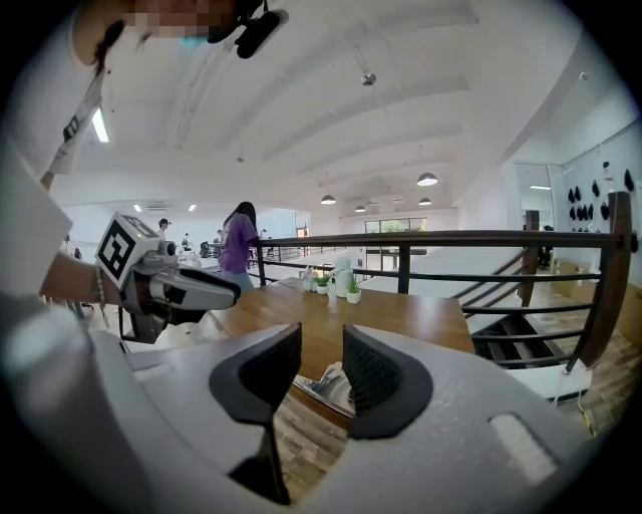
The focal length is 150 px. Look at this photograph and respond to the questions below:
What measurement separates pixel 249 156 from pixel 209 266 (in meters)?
3.596

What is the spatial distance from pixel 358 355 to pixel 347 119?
13.235ft

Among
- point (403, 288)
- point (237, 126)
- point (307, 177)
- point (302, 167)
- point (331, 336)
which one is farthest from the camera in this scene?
point (307, 177)

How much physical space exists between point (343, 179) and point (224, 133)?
13.024ft

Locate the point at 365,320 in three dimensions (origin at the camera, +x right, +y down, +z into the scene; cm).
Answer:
(14.5, 22.6, 47.3)

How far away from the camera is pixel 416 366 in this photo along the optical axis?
52 millimetres

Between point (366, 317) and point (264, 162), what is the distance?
503.1cm

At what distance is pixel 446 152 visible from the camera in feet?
9.950

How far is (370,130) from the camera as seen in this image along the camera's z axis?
9.721 ft

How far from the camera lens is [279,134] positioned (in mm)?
3045

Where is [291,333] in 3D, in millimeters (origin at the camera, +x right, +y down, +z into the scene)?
(-19, 50, 86)

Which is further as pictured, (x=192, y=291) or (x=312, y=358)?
(x=312, y=358)

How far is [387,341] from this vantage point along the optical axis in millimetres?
79

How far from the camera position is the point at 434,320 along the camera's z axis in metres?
0.405

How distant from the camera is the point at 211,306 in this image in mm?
157

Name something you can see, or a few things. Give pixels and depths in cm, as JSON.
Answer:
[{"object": "clip", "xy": [328, 387], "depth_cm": 22.2}]

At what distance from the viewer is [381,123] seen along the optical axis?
2.723m

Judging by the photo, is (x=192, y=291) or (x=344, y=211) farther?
(x=344, y=211)
